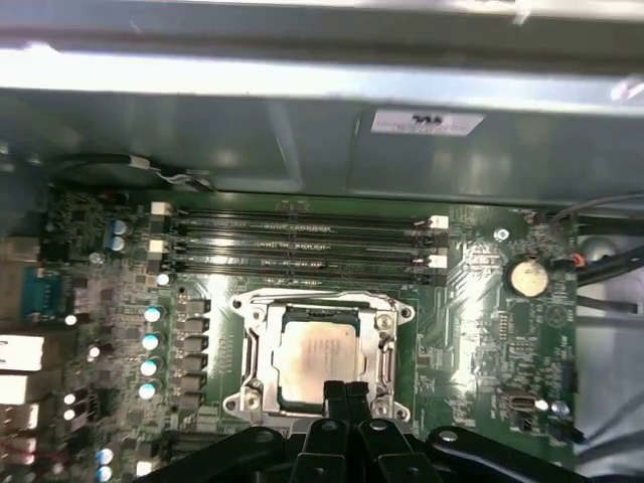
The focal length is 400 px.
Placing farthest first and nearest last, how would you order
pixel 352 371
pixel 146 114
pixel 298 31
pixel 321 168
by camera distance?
1. pixel 352 371
2. pixel 321 168
3. pixel 146 114
4. pixel 298 31

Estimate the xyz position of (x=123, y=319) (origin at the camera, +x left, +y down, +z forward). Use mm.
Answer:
(111, 41, 224)

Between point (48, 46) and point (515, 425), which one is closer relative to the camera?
point (48, 46)

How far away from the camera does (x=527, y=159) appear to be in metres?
0.144

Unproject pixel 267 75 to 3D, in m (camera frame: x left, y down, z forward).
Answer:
(0.010, -0.033, 0.078)

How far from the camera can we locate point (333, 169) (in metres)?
0.174

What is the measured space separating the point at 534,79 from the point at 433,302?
0.526ft

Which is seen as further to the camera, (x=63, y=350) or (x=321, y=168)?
(x=63, y=350)

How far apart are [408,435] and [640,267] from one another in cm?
20.3

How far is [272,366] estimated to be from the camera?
21.5cm

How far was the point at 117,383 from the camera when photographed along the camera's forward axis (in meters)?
0.222

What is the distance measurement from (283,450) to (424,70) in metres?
0.098

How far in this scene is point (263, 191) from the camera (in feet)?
0.745

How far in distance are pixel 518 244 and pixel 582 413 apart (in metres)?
0.107

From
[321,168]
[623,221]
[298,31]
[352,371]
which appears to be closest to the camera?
[298,31]

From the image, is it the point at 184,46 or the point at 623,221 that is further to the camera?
the point at 623,221

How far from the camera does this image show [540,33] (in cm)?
7.7

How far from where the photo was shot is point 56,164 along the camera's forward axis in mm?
174

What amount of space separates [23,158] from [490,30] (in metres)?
0.186

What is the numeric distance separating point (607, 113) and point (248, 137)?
0.106 m

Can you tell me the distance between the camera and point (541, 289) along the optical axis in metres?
0.217

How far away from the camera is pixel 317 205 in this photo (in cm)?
22.6

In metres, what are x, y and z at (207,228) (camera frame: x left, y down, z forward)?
(0.063, -0.010, 0.224)
